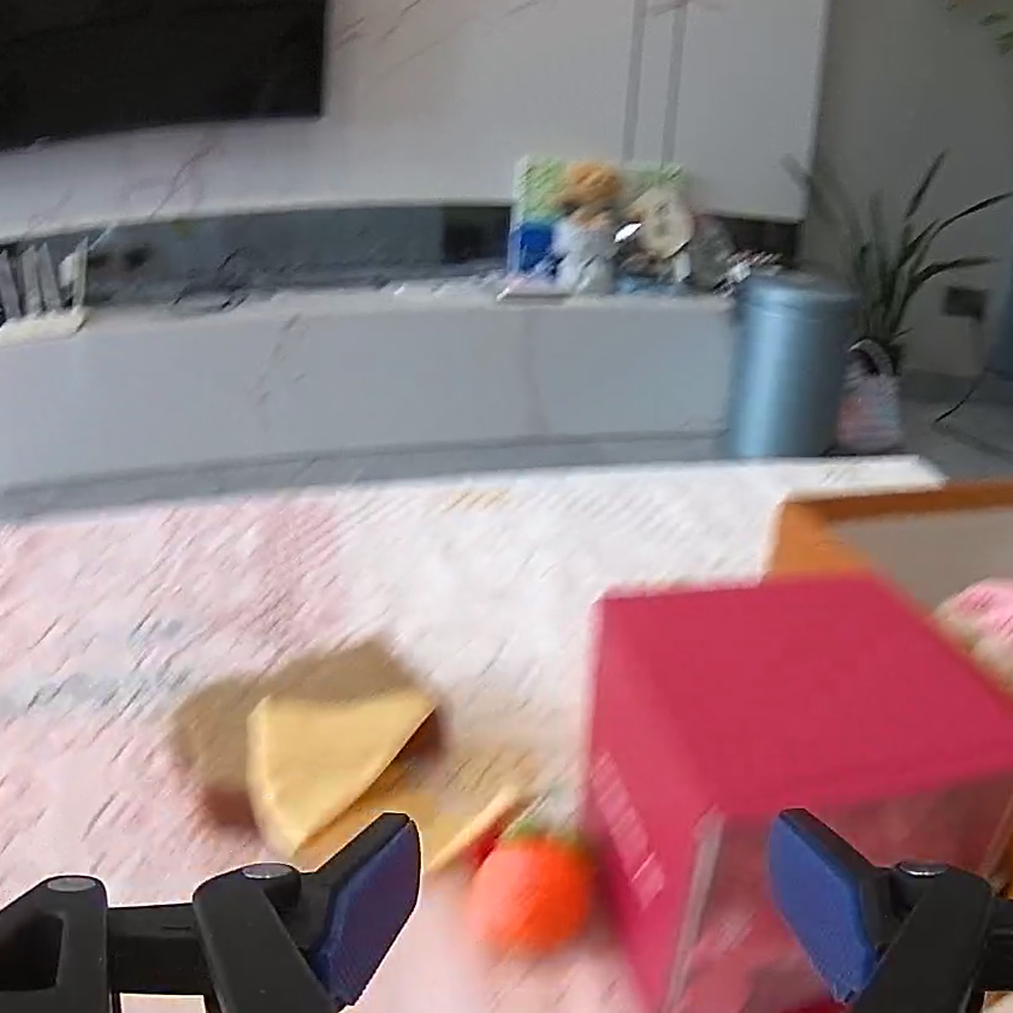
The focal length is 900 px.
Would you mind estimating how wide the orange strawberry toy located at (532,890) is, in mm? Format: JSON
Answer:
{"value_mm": 43}
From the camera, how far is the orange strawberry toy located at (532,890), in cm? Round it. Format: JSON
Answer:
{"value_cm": 30}
